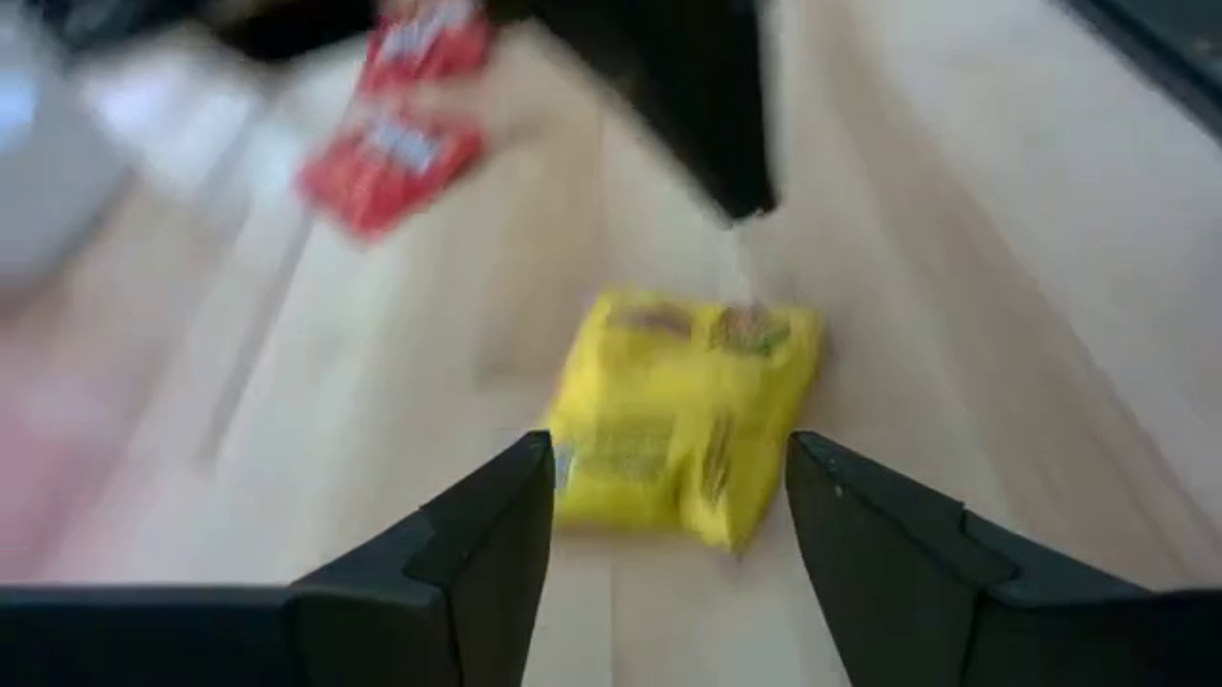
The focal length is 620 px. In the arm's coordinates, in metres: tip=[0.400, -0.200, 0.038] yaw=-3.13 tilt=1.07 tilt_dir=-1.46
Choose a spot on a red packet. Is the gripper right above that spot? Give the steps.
Red packet: pixel (396, 159)
Where the gripper would land: (693, 556)
Error right in the picture ≈ -0.120 m
Error up in the picture ≈ 0.191 m
Picture right, in the arm's axes = (cos(yaw), sin(yaw)) = (cos(-3.13), sin(-3.13)) = (-1.000, -0.012)
Picture up, in the arm's axes = (-sin(yaw), cos(yaw)) = (0.012, -1.000)
Move = error right × picture right + error up × picture up = -0.120 × (-1.000, -0.012) + 0.191 × (0.012, -1.000) = (0.122, -0.190) m
Target = tip + move = (0.400, -0.200) + (0.122, -0.190) = (0.522, -0.390) m
Length of the move = √(0.122² + (-0.190)²) = 0.226 m
Lined up (within 0.02 m)? 0.226 ≥ 0.02, so no
